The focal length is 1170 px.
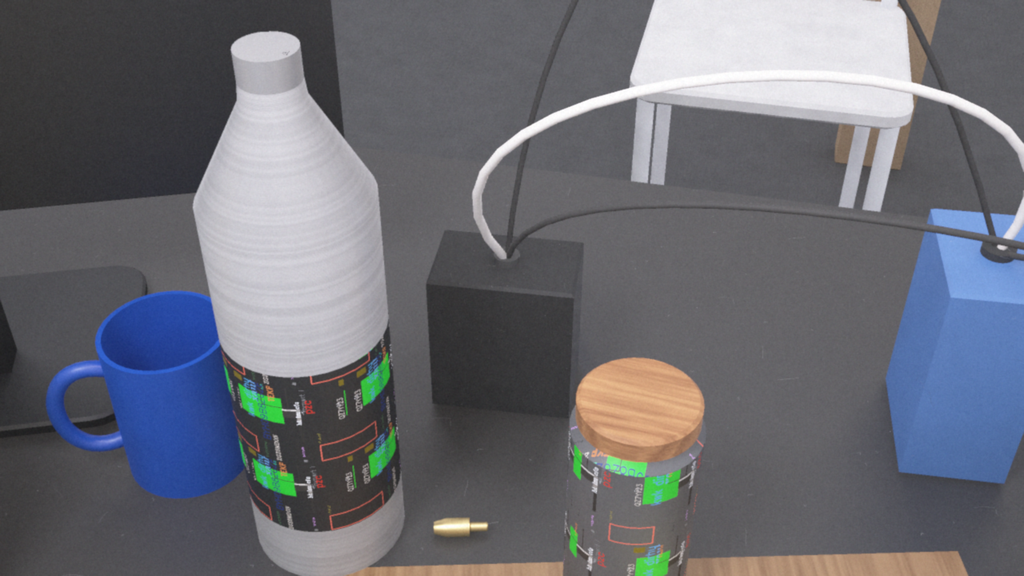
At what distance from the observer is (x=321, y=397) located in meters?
0.586

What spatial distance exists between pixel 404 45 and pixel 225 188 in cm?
251.7

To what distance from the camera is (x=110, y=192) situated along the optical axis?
0.753 metres

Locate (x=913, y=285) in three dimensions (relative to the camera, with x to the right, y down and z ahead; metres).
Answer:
(0.256, -0.002, 0.745)

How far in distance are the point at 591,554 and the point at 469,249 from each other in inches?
8.85

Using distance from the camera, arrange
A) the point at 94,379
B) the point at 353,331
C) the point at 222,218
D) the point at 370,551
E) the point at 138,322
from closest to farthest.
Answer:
1. the point at 222,218
2. the point at 353,331
3. the point at 370,551
4. the point at 138,322
5. the point at 94,379

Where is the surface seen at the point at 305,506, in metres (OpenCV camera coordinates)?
(-0.112, 0.118, 0.632)

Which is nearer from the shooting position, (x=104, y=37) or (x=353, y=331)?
(x=353, y=331)

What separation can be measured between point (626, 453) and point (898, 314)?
15.25 inches

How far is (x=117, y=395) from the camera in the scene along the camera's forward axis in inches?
26.63

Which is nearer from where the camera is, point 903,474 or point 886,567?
point 886,567

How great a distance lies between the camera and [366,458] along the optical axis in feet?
2.056

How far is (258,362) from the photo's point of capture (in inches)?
22.55

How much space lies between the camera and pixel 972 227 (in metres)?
0.698

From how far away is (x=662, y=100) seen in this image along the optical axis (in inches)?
72.67

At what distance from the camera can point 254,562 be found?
68.0cm

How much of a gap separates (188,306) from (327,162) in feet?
0.750
